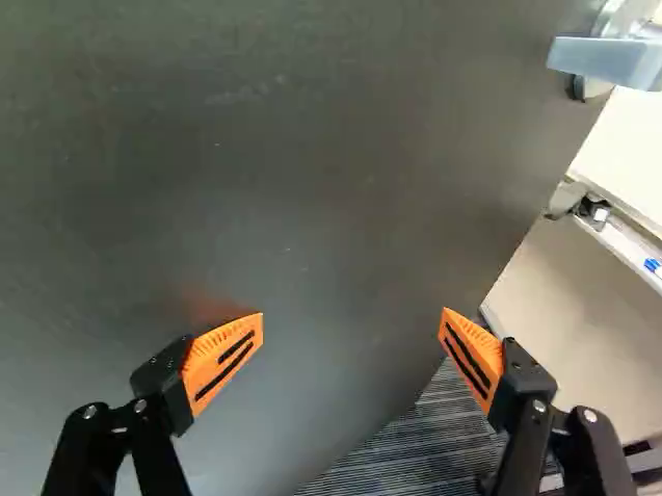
Operator: Is the spot at pixel (479, 432) nearer the camera than the spot at pixel (614, 420) is?
1. Yes
2. No
Robot: 2
Operator: I'm checking: the spot at pixel (572, 388) further than 54 cm from the camera?
1. No
2. Yes
Robot: 2
Operator: Work out how far the spot at pixel (333, 473) is from the camera's viewpoint.
1. 152.4 cm
2. 72.9 cm
Robot: 2
Operator: Can you tell how far the spot at pixel (478, 478) is from the camera?
1. 262.3 cm
2. 134.4 cm
3. 68.9 cm
4. 511.8 cm
Robot: 3
Operator: How far away from the viewer does the spot at pixel (411, 422) sit?
1. 43.6 cm
2. 82.4 cm
3. 23.1 cm
Robot: 2
